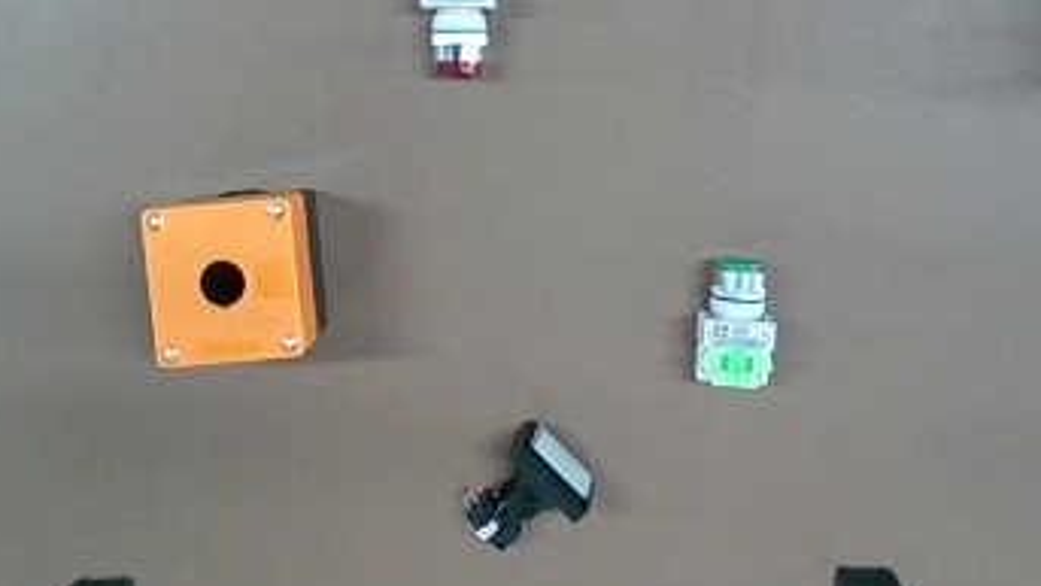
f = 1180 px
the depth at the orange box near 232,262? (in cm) about 56.4 cm
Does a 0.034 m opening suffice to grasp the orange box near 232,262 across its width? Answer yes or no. no
